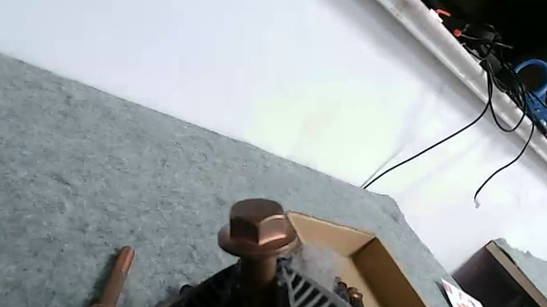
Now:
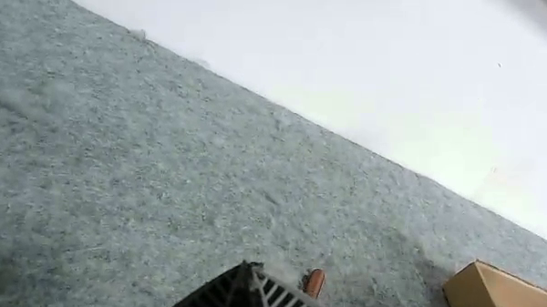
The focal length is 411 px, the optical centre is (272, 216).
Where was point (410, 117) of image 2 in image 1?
[218, 84]
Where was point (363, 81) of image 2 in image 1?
[162, 49]
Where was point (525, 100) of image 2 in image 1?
[317, 62]
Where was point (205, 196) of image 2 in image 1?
out of view
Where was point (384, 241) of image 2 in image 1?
[202, 208]
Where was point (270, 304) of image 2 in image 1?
on the gripper
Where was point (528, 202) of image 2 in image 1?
[338, 155]
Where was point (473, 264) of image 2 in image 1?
[286, 215]
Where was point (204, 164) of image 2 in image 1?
out of view
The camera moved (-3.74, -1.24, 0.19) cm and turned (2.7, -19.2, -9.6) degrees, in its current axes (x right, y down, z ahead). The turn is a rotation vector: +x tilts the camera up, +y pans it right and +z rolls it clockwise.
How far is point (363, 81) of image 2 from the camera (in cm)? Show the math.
In image 1: (162, 49)
Lens distortion: small
Without the rotation = (162, 49) rotated by (-2.7, 19.2, 9.6) degrees = (329, 70)
Parallax in x = 329 - 363 = -34 px
Pixels from centre = 329 - 272 = 57 px
Depth = (focal length * move right - pixels from centre * move ahead) / parallax = (411 * (-3.74) - 57 * 0.19) / (-34) = (-1537.14 - 10.83) / (-34) = -1547.97 / (-34) = 45.5 cm
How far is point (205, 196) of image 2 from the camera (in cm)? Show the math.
In image 1: out of view, so can't triangulate
Depth ~ 28.6 cm
